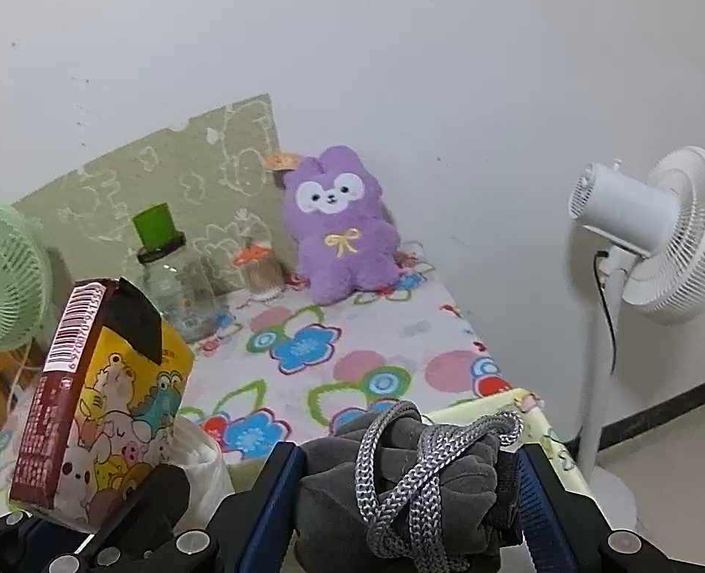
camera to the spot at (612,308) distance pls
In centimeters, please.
63.9
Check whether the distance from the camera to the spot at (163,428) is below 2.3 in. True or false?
false
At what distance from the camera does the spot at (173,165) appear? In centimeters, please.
64.4
